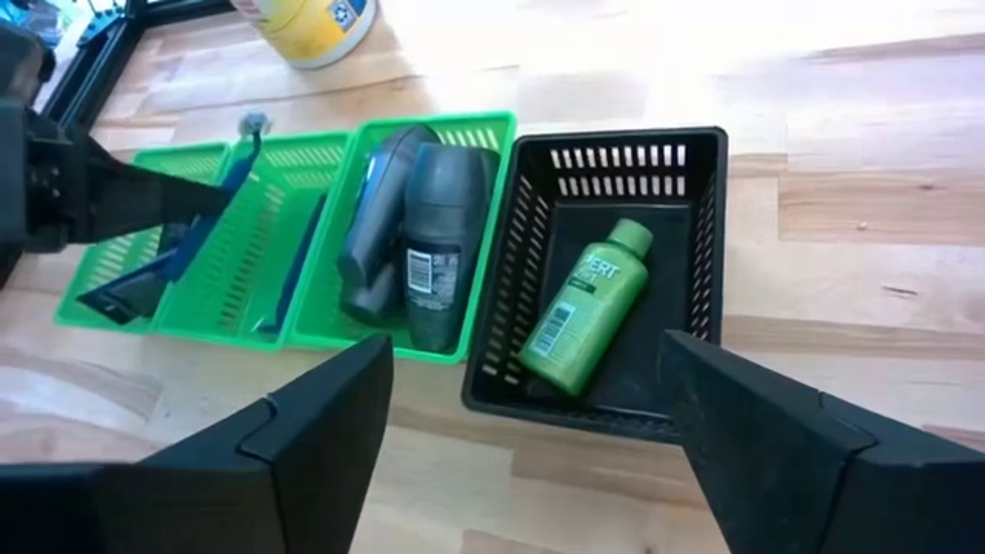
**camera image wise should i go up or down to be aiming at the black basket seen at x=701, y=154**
up

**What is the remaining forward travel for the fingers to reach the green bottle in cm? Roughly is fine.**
14

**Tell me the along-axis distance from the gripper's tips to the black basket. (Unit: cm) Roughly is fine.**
17

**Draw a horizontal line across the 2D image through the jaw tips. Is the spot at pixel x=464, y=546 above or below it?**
below

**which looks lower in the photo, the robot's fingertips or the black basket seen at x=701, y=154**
the robot's fingertips

